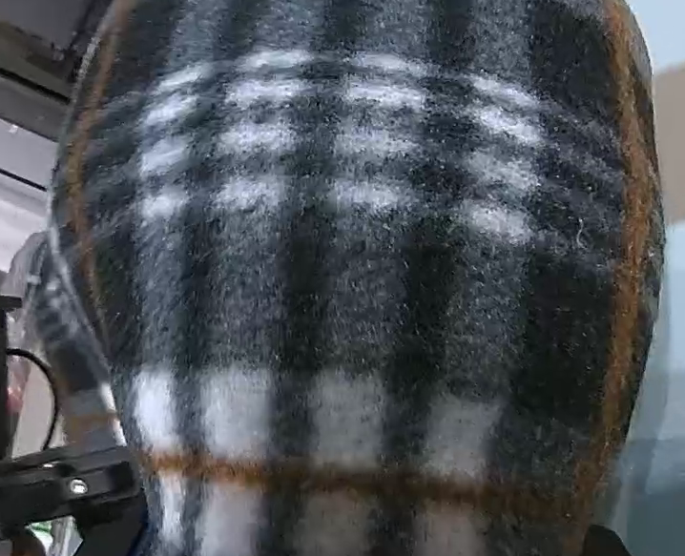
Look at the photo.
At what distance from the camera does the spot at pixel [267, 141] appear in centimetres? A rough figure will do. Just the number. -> 7
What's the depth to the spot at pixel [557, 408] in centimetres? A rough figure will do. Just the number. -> 7
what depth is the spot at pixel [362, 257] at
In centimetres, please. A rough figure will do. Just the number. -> 6
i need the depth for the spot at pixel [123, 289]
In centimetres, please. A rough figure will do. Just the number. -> 7
